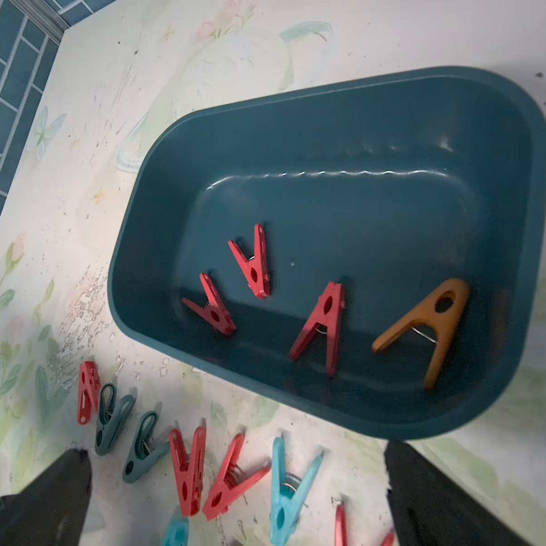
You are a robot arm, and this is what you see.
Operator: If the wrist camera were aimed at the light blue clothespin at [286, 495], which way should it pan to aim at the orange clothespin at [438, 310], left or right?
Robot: right
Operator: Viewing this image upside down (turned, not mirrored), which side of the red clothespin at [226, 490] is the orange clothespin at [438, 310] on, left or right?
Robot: left
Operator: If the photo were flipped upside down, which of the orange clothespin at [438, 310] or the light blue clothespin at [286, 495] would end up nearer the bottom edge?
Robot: the orange clothespin
